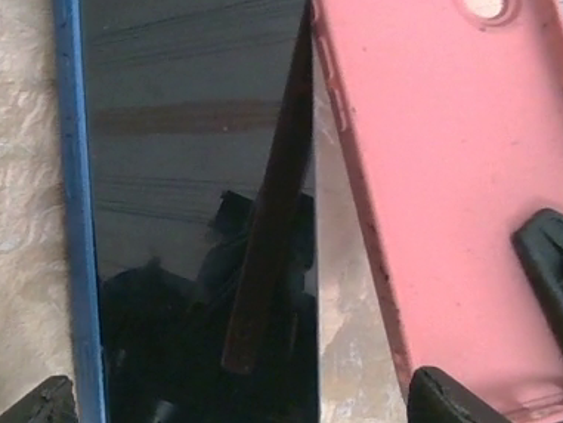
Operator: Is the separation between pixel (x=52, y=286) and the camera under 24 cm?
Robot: Yes
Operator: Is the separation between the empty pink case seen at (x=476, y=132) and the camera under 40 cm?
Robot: Yes
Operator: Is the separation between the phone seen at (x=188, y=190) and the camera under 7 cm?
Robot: No
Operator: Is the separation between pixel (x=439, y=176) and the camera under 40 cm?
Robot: Yes
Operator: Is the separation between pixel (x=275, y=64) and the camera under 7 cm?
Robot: No
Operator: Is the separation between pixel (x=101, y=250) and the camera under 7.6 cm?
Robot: No
